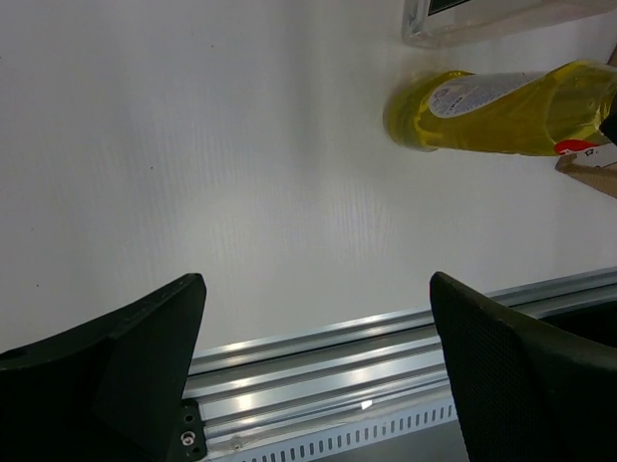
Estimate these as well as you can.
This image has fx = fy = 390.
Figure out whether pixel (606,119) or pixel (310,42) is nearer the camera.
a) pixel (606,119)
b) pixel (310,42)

a

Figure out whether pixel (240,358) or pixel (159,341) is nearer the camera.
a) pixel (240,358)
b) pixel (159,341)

b

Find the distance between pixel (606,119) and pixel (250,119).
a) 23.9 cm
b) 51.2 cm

a

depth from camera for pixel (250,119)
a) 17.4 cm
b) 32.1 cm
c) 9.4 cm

b

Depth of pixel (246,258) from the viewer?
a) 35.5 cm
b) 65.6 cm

a

